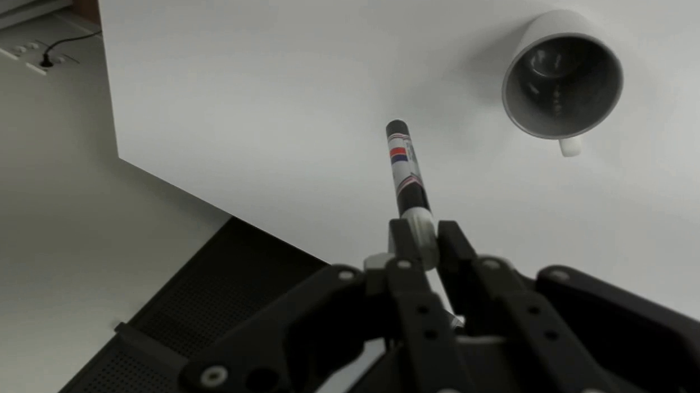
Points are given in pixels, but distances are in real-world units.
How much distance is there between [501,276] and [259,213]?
653 millimetres

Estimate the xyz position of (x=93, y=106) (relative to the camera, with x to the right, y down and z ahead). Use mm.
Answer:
(-839, -294, 1360)

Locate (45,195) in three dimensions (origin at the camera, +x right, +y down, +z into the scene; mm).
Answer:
(-801, -3, 1090)

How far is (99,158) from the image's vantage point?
4.008 feet

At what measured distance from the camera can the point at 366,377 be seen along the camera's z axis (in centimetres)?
8.6

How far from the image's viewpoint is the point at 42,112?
4.215 ft

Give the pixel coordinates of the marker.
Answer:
(404, 165)

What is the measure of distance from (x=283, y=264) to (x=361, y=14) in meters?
0.762

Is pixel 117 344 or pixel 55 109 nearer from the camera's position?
pixel 117 344

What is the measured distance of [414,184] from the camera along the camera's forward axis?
19.4 cm

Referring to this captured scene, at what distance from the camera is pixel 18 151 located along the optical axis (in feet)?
3.804

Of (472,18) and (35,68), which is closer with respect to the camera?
(472,18)

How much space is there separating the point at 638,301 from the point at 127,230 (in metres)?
1.172

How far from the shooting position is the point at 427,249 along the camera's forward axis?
16.2cm

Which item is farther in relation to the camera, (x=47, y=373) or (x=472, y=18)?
(x=47, y=373)

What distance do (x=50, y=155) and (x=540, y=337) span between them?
4.659ft

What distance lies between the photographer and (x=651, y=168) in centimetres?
46.0

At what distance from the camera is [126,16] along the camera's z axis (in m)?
0.596
